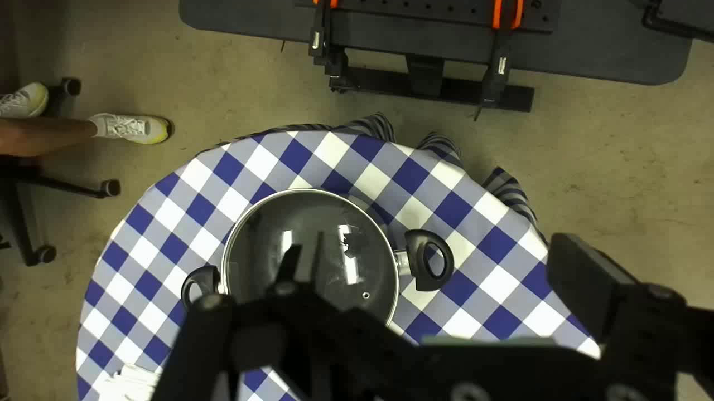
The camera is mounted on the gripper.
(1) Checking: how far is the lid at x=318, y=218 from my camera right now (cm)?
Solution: Close to 65.8cm.
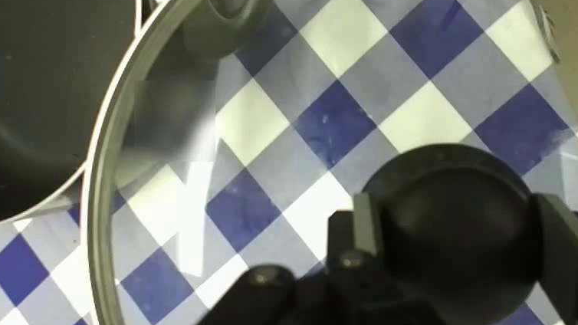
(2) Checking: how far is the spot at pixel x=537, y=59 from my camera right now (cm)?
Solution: Close to 32.2cm.
